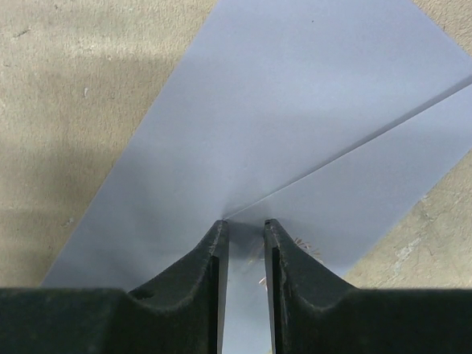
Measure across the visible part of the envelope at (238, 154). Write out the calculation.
Physical size: about 11.1 cm
Endpoints: (165, 86), (354, 262)
Apparent size = sqrt((354 - 165)^2 + (262 - 86)^2) = 258 px
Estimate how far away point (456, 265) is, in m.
0.161
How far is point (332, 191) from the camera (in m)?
0.147
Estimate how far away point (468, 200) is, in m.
0.149
